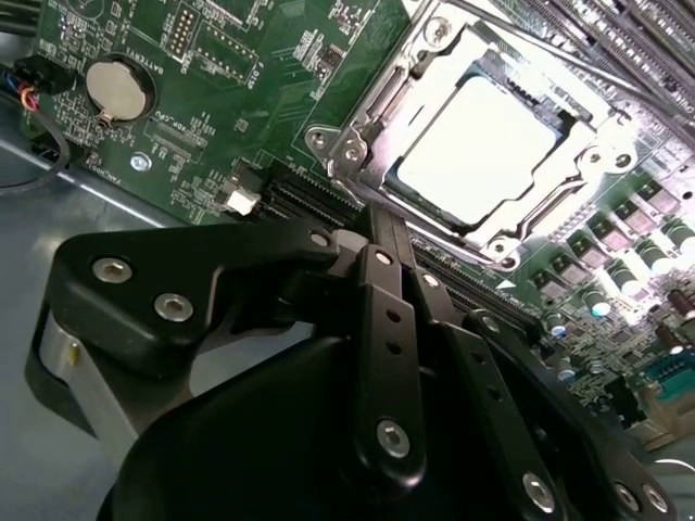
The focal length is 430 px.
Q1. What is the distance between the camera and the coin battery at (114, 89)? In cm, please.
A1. 14.4 centimetres

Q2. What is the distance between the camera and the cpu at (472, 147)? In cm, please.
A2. 14.6 centimetres

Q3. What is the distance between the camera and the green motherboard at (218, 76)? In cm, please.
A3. 14.6 centimetres

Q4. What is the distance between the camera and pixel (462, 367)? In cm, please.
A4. 9.0 centimetres

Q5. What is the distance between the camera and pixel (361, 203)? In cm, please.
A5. 16.8 centimetres

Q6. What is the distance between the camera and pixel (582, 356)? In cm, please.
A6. 21.3 centimetres

